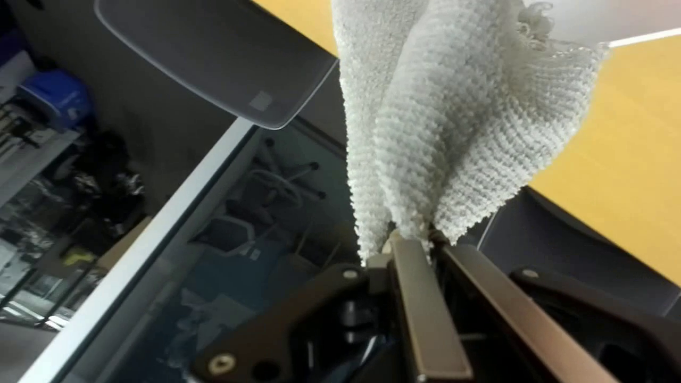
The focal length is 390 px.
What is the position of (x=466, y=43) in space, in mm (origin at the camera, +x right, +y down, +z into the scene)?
(47, -57, 147)

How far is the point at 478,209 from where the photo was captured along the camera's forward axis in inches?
6.09

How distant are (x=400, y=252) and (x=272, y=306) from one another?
0.05 m

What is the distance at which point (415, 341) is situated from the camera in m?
0.08

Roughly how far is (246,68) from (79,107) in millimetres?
3959

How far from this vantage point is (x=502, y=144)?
14.8 centimetres

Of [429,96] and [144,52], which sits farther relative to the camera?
[144,52]

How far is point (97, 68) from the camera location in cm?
341.9

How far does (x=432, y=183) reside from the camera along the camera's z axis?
148 mm

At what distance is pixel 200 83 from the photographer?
853 mm

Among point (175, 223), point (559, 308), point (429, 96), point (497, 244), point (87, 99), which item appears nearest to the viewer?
point (559, 308)

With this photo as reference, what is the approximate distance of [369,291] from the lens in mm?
119

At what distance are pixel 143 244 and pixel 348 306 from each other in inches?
79.57

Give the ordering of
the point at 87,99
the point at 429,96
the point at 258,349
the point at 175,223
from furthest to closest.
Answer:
1. the point at 87,99
2. the point at 175,223
3. the point at 429,96
4. the point at 258,349

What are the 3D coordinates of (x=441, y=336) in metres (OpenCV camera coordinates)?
(0.021, 0.031, 0.084)

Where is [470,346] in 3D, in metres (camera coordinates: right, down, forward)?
(0.030, 0.035, 0.090)

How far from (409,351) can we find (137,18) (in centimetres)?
95.5

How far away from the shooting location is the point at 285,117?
868 millimetres

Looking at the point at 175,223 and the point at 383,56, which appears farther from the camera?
the point at 175,223

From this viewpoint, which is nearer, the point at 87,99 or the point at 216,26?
the point at 216,26

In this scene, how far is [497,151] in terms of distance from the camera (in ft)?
0.49

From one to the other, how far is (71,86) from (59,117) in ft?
1.06

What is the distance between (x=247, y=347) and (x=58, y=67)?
4705 mm
